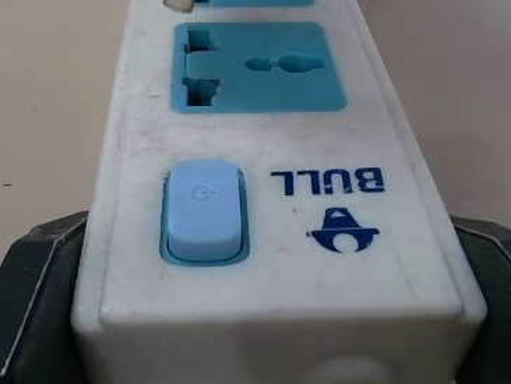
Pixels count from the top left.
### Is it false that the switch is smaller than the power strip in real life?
no

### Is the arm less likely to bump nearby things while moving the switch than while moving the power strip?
yes

